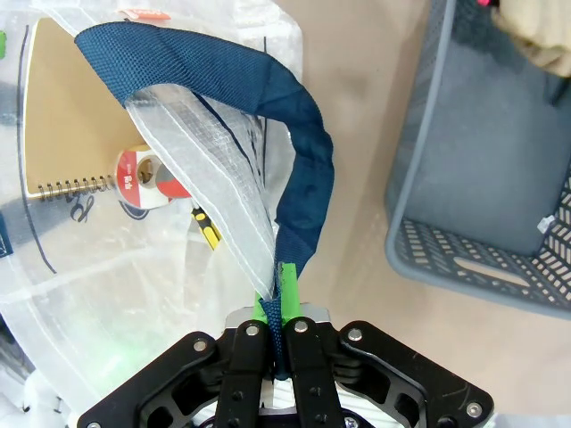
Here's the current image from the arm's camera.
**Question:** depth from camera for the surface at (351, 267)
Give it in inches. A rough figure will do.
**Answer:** 14in

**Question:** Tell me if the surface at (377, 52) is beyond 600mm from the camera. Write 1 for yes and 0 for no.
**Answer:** 0

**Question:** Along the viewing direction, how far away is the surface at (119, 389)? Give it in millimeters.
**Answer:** 77mm

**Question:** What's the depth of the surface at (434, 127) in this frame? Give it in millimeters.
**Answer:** 298mm

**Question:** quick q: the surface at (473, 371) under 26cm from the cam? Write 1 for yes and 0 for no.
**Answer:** 0

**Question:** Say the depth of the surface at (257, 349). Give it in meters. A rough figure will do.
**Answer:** 0.09m

